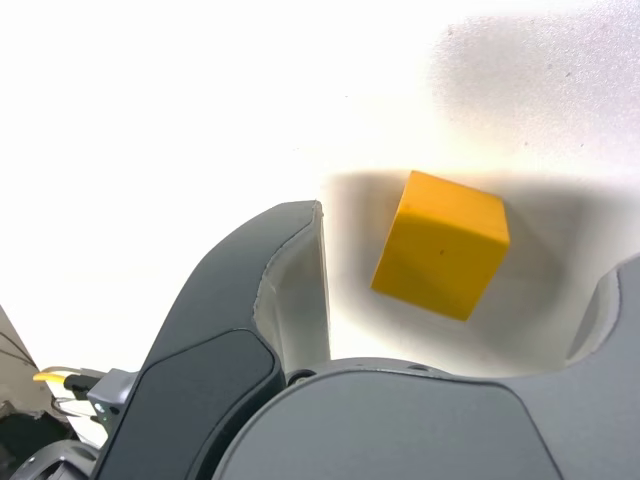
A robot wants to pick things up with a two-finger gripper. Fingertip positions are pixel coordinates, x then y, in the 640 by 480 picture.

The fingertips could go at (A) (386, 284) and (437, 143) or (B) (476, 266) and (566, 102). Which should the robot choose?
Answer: A

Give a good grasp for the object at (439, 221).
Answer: [[370, 208], [510, 255]]

